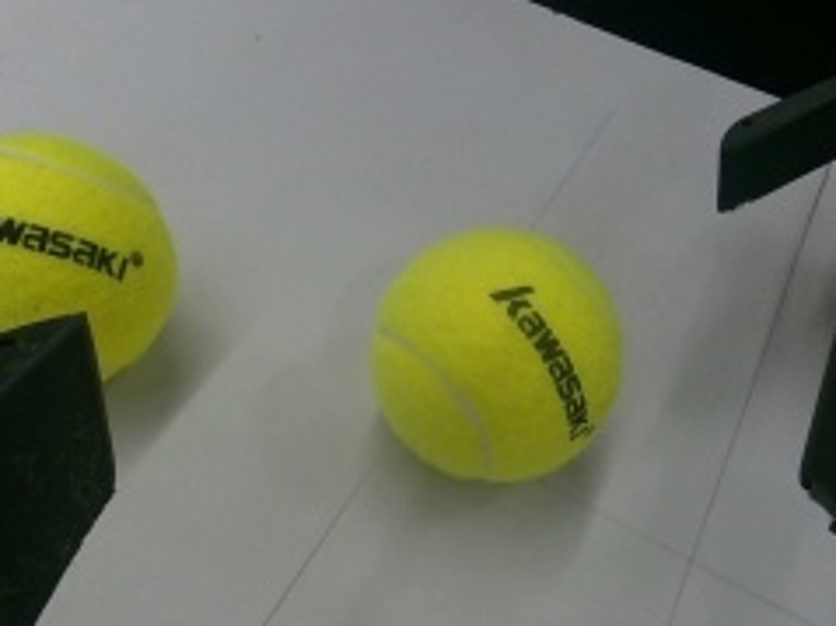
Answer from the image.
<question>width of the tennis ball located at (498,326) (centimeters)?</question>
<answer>I'd put it at 6.2 centimeters.</answer>
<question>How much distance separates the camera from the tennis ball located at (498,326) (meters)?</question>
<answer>The camera is 0.174 meters from the tennis ball located at (498,326).</answer>
